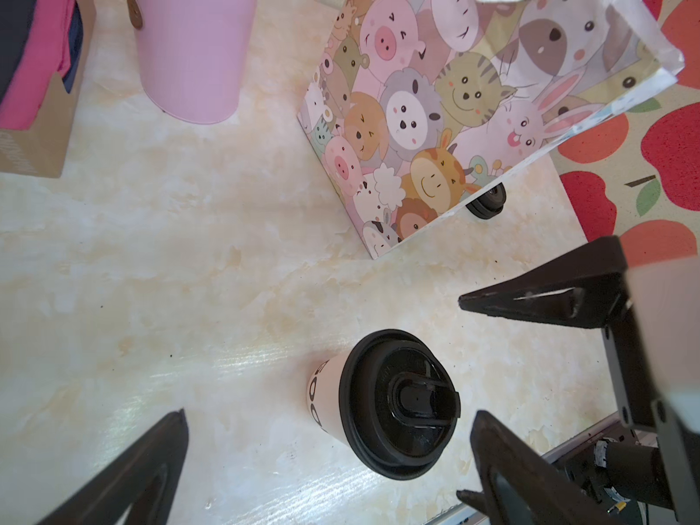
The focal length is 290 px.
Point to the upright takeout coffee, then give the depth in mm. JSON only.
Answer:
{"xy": [396, 405], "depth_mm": 192}

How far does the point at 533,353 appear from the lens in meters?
0.470

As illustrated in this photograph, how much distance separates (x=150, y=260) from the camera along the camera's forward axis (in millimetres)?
256

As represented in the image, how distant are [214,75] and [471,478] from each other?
488 millimetres

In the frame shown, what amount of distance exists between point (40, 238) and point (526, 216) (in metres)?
0.695

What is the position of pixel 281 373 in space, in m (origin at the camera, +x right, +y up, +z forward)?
(-0.068, -0.100, 0.282)

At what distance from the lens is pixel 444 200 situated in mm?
274

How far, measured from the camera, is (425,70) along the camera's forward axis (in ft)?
0.795

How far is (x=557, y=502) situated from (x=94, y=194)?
1.138ft

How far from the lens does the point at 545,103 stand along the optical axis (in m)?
0.200

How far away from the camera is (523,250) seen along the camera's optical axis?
0.545 metres

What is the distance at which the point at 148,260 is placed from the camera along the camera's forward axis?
0.835 ft

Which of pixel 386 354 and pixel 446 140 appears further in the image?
pixel 446 140

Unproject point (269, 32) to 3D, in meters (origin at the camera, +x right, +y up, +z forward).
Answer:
(-0.120, 0.317, 0.418)

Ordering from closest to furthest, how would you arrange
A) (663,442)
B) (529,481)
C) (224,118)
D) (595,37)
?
(529,481) → (663,442) → (595,37) → (224,118)

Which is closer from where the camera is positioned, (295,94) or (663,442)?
(663,442)

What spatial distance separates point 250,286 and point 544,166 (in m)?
0.701

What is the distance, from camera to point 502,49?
205 millimetres
